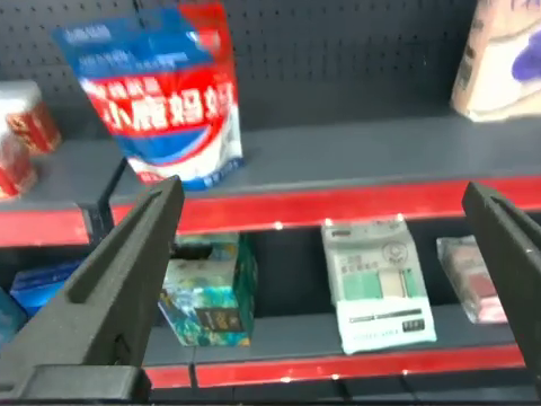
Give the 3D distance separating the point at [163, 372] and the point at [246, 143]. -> 51.6cm
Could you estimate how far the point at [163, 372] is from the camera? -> 74.6cm
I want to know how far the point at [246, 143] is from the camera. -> 50.0cm
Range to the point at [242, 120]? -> 55.5cm
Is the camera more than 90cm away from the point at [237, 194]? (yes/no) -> no
